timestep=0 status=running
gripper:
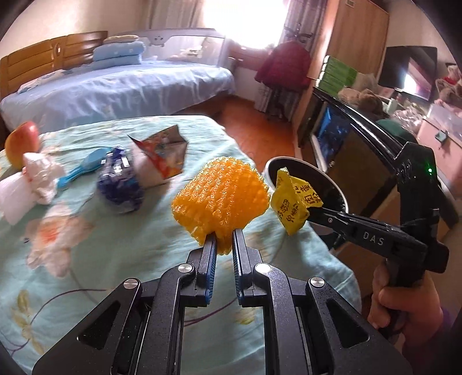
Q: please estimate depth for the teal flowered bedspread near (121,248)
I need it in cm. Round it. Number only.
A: 15
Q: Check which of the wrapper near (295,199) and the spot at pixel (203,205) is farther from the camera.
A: wrapper near (295,199)
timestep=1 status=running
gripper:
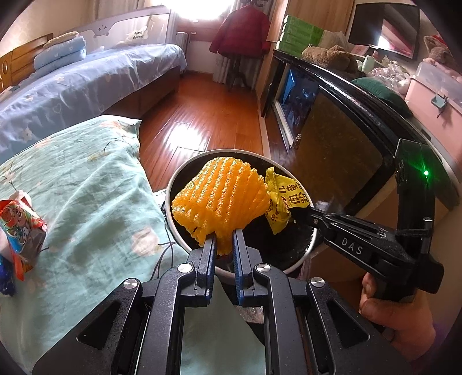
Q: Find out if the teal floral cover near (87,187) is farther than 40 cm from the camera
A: No
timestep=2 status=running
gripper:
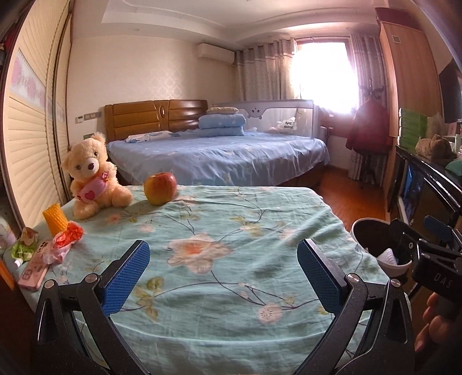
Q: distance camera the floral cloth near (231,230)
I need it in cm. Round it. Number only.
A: 34
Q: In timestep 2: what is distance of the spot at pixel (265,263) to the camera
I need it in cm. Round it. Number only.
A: 25
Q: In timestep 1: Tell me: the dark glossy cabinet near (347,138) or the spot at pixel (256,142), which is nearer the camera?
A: dark glossy cabinet near (347,138)
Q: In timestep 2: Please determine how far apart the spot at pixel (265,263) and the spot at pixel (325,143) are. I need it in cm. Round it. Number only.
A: 246
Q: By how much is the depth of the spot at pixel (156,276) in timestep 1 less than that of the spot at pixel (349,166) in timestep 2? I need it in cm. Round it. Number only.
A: 195
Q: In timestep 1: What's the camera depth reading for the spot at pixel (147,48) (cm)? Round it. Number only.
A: 87
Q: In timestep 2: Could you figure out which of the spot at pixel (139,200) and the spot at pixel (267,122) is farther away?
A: spot at pixel (267,122)
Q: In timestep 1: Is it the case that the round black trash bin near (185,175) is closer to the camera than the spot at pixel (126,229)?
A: No
